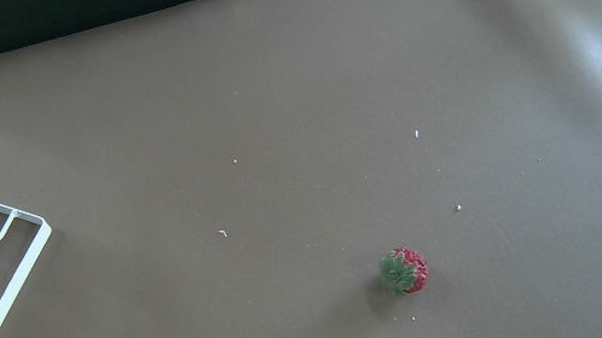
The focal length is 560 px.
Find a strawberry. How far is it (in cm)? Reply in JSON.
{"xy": [404, 267], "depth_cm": 37.3}
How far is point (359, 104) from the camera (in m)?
0.463
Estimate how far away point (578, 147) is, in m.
0.443
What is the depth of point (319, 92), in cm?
46.9
